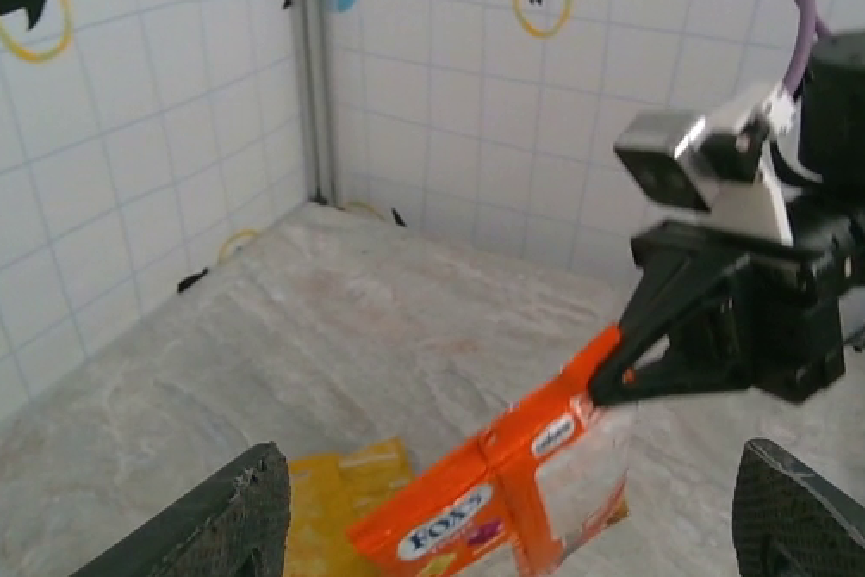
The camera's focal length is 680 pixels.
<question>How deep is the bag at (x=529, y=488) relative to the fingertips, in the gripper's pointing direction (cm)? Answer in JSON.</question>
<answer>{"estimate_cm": 13.4}</answer>
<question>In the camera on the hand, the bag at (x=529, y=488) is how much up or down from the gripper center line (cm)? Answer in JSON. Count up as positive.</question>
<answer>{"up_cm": -14.7}</answer>
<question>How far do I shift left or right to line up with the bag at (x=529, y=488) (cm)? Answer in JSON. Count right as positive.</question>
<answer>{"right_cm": 0.9}</answer>
